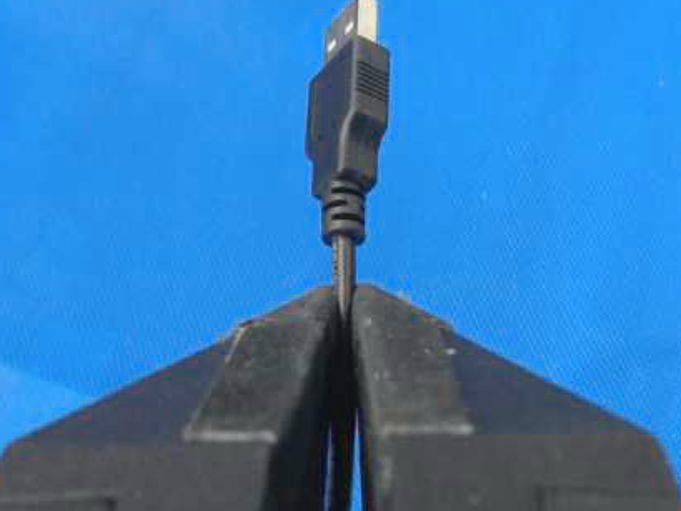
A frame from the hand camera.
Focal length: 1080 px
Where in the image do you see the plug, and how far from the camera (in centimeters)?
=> 348,99, 15.1 cm
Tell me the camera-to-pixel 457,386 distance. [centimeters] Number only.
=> 10.4
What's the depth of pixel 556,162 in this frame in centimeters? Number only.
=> 29.4
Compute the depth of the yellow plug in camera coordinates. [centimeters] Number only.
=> Not in this picture
